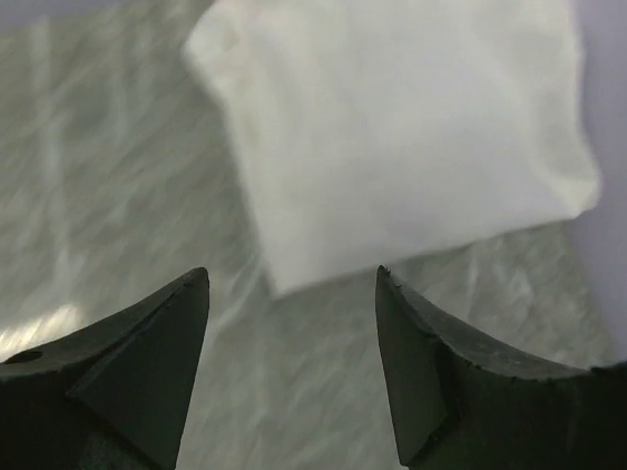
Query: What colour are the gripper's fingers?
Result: Black
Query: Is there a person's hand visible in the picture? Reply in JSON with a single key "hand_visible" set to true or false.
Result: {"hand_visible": false}
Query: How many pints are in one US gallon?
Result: Eight pints
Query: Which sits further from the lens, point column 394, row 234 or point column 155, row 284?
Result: Point column 394, row 234.
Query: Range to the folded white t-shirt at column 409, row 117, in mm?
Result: 345 millimetres.
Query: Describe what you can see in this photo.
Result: A piece of pale, whitish fabric lies on a grey surface with light streaks across it. Two black gripper fingers reach in from the bottom corners, and pale lilac-grey areas show along the top left and right edges. The background is blurry.
